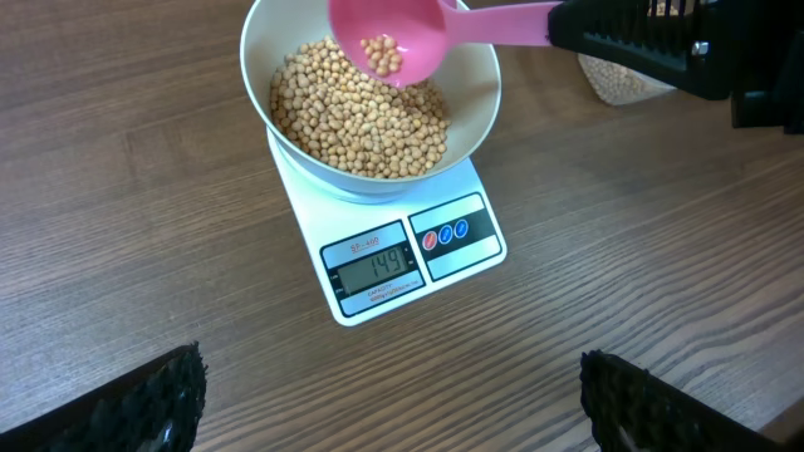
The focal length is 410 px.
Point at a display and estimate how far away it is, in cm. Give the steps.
Location: (381, 265)
Opposite edges: (341, 282), (403, 258)
Apparent span = √((403 − 341)² + (282 − 258)²) = 66 px
True span ≈ 5.1 cm
Distance = focal length × true span / apparent span = 410 × 5.1 / 66 = 31.7 cm
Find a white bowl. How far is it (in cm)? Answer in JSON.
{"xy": [285, 24], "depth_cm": 27.8}
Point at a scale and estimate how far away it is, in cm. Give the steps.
Location: (397, 246)
Opposite edges: (303, 232), (471, 165)
Apparent span = √((471 − 303)² + (232 − 165)²) = 181 px
True span ≈ 14.8 cm
Distance = focal length × true span / apparent span = 410 × 14.8 / 181 = 33.5 cm
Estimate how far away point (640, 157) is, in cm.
41.8
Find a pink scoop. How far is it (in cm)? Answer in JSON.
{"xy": [429, 26], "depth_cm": 23.0}
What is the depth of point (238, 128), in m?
0.333
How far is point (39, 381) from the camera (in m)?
0.259
